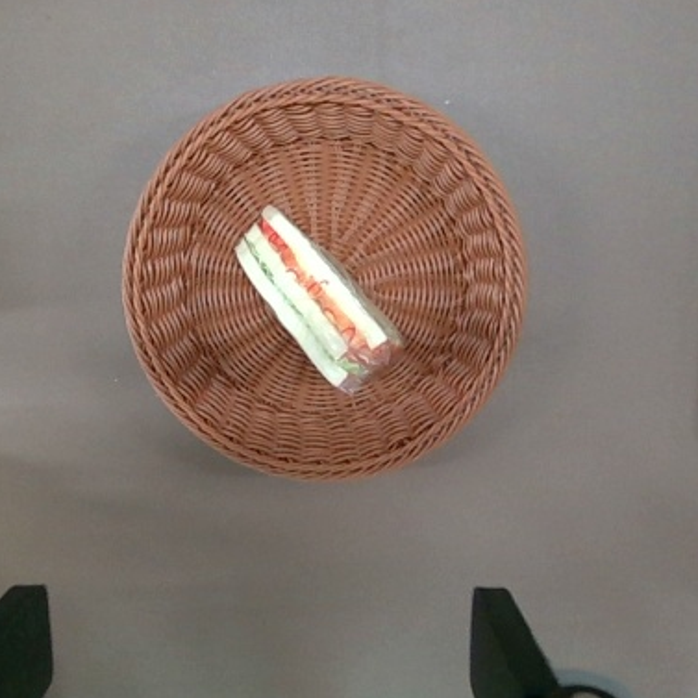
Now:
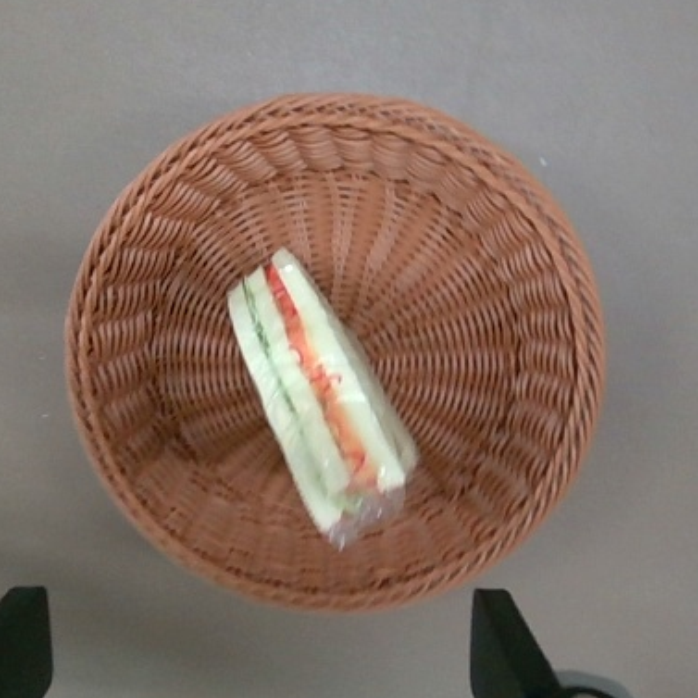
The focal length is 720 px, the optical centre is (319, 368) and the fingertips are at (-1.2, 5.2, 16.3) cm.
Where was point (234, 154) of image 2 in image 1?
[218, 143]
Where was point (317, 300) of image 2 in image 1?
[301, 235]
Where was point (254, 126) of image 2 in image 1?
[228, 119]
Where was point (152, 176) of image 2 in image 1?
[164, 171]
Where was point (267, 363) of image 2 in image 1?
[273, 287]
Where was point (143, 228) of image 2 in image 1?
[164, 212]
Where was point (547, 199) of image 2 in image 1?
[449, 123]
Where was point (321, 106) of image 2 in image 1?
[272, 94]
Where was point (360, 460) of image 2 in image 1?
[352, 331]
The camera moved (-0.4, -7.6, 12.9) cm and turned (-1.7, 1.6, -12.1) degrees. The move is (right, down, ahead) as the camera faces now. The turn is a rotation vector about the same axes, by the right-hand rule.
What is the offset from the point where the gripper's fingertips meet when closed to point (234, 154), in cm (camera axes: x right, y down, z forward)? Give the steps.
Match in image 1: (218, 143)
Lens distortion: small
Without the rotation = (218, 143) rotated by (1.7, -1.6, 12.1) degrees = (249, 100)
Disparity in y = 100 - 154 = -54 px
Pixels from centre = 100 - 368 = -268 px
Depth = (focal length * move down - pixels from centre * move ahead) / disparity = (720 * (-7.6) - (-268) * 12.9) / (-54) = (-5472 - (-3457.2)) / (-54) = -2014.8 / (-54) = 37.3 cm
Right of the camera = (x - centre x) * depth / focal length = (234 - 319) * 37.3 / 720 = -4.4 cm
Down from the camera = (y - centre y) * depth / focal length = (154 - 368) * 37.3 / 720 = -11.1 cm
Offset = (right, down, depth) - fingertips = (-4.4, -11.1, 37.3) - (-1.2, 5.2, 16.3) = (-3.2, -16.3, 21.0) cm
Would closing now pinch that exact spot? no
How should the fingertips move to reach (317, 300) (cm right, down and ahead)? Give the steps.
Match in image 1: (301, 235)
Lens distortion: small
Without the rotation = (301, 235) rotated by (1.7, -1.6, 12.1) degrees = (312, 210)
Disparity in y = 210 - 300 = -90 px
Pixels from centre = 210 - 368 = -158 px
Depth = (focal length * move down - pixels from centre * move ahead) / disparity = (720 * (-7.6) - (-158) * 12.9) / (-90) = (-5472 - (-2038.2)) / (-90) = -3433.8 / (-90) = 38.2 cm
Right of the camera = (x - centre x) * depth / focal length = (317 - 319) * 38.2 / 720 = -0.1 cm
Down from the camera = (y - centre y) * depth / focal length = (300 - 368) * 38.2 / 720 = -3.6 cm
Offset = (right, down, depth) - fingertips = (-0.1, -3.6, 38.2) - (-1.2, 5.2, 16.3) = (1.1, -8.8, 21.9) cm
Would closing now pinch that exact spot? no
